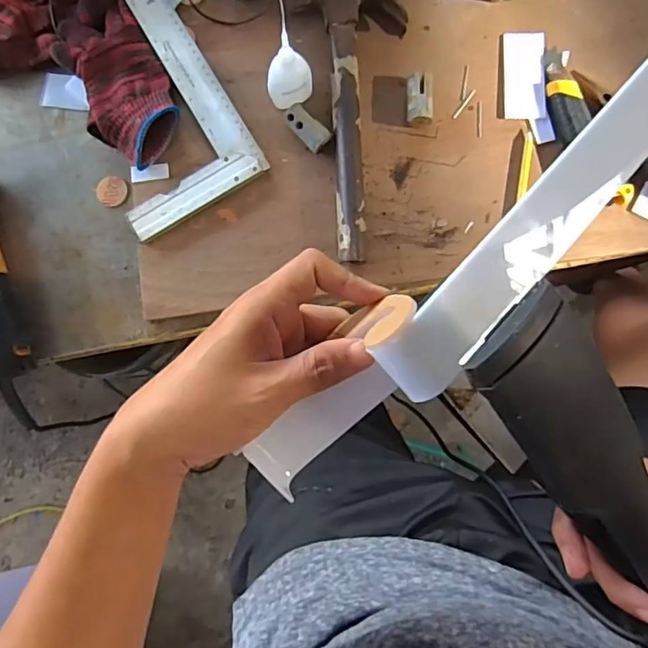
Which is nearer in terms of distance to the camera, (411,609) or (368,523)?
(411,609)

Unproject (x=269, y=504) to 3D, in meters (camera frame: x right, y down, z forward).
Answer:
(-0.055, 0.174, 0.535)

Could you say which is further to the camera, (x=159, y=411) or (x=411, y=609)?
(x=411, y=609)

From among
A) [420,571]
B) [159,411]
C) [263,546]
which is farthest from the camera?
[263,546]

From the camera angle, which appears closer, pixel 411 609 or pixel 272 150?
pixel 411 609

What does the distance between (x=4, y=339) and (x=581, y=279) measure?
917mm

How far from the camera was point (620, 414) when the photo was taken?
255mm

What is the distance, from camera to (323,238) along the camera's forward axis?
525 mm

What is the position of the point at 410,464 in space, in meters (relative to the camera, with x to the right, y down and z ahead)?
(0.081, 0.133, 0.534)

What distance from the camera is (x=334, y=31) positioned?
20.40 inches

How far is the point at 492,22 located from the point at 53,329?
559 millimetres

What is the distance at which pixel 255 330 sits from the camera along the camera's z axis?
280 mm

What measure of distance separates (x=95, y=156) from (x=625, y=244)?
544 millimetres

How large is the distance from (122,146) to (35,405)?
3.116ft

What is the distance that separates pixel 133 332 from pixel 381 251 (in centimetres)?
26.5

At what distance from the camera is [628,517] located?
280 millimetres

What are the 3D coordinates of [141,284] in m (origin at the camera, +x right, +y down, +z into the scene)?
(-0.184, -0.041, 0.525)

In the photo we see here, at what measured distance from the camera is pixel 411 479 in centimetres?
52.0

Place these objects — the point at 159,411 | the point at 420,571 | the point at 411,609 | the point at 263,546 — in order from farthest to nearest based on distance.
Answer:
the point at 263,546 > the point at 420,571 > the point at 411,609 > the point at 159,411

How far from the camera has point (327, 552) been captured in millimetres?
466

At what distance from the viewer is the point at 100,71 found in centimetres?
52.4

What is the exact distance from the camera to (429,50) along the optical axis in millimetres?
538

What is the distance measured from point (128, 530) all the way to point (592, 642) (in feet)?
1.181
